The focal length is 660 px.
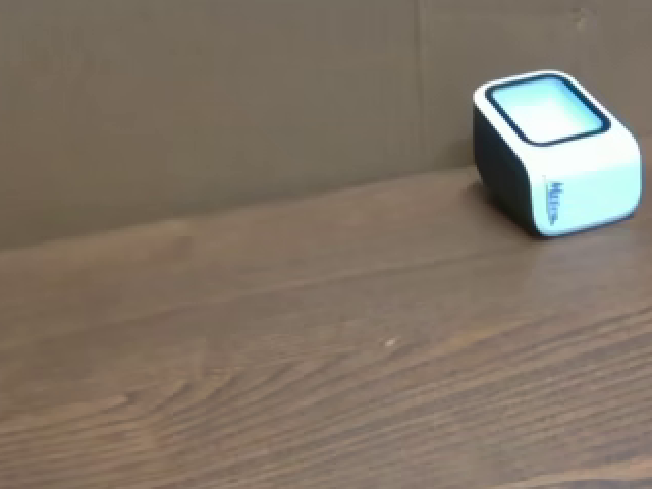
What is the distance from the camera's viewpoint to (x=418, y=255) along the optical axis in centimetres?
49.4

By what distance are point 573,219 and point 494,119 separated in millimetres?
94

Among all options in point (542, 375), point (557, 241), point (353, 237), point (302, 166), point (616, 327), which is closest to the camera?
point (542, 375)

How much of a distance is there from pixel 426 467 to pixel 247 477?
8.8 centimetres

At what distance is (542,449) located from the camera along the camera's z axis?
0.31 m

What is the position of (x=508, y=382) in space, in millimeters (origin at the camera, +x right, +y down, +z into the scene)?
(98, 75, 357)

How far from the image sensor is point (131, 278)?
0.52m

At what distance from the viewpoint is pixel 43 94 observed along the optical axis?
57.1 centimetres

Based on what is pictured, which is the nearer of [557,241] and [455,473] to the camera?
[455,473]

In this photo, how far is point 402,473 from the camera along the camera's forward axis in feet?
1.01

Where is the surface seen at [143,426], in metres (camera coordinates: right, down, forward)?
(-0.102, 0.102, 0.363)

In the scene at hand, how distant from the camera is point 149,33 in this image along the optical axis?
0.56m

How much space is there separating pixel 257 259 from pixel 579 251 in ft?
0.78

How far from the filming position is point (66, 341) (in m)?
0.45

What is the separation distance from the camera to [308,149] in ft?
2.02

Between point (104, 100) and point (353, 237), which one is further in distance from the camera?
point (104, 100)

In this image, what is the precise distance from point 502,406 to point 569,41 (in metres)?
0.39

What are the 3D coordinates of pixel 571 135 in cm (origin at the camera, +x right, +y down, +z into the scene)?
(17.7, -7.8, 48.6)

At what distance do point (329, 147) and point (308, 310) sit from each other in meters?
0.22

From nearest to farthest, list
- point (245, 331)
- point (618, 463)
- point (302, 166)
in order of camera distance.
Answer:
1. point (618, 463)
2. point (245, 331)
3. point (302, 166)

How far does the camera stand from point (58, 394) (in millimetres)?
401

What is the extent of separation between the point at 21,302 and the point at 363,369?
0.29 m

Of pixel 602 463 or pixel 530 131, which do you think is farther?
pixel 530 131
